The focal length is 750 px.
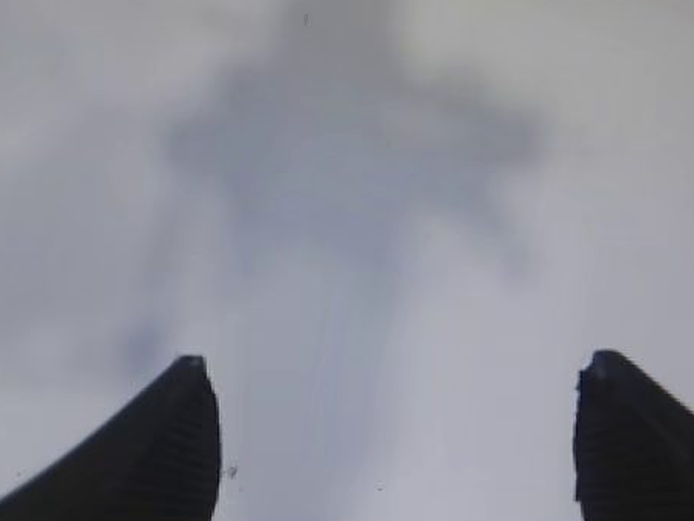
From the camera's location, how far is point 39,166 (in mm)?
361

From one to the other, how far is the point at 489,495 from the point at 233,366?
12.7 centimetres

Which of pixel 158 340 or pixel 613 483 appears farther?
pixel 158 340

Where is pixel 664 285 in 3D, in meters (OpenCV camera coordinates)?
(0.143, 0.012, 0.331)

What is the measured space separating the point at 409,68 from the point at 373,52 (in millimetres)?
19

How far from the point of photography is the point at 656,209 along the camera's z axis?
33.4 centimetres

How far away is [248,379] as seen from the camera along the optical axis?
1.134 feet

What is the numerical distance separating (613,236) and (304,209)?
0.467 feet

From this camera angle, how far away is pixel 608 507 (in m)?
0.10

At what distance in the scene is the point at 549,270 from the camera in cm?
33.7

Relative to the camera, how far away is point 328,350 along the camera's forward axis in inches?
13.51

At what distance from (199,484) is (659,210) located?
0.28m

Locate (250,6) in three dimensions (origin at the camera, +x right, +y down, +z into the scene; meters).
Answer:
(-0.046, -0.121, 0.357)

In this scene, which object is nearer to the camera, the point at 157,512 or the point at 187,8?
the point at 157,512

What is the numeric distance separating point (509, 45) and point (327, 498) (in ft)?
0.73

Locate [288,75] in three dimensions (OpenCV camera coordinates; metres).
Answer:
(-0.027, -0.087, 0.354)

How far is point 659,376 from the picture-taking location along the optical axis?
0.33 metres

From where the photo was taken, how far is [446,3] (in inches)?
13.76

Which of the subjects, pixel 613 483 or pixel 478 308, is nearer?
pixel 613 483

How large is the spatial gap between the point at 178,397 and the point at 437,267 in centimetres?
24.6

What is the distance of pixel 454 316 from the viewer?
0.34 m
